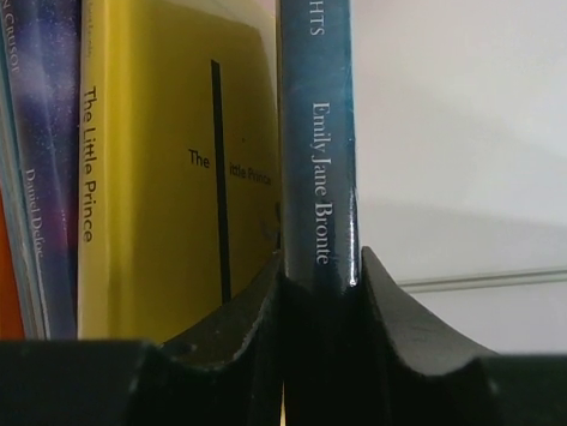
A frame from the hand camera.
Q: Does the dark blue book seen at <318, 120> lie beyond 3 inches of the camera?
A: Yes
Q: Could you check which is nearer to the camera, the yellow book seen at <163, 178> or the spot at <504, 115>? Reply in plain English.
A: In the depth comparison of the yellow book seen at <163, 178> and the spot at <504, 115>, the closer one is the yellow book seen at <163, 178>.
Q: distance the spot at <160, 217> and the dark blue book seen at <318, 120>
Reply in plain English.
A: Between the spot at <160, 217> and the dark blue book seen at <318, 120>, the distance is 3.2 inches.
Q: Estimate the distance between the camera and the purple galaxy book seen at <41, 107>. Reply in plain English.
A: From the lens, the purple galaxy book seen at <41, 107> is about 6.1 inches away.
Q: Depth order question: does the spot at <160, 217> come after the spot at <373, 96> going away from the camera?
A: No
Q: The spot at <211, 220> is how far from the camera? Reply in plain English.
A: Relative to the camera, the spot at <211, 220> sits at a depth of 7.9 inches.
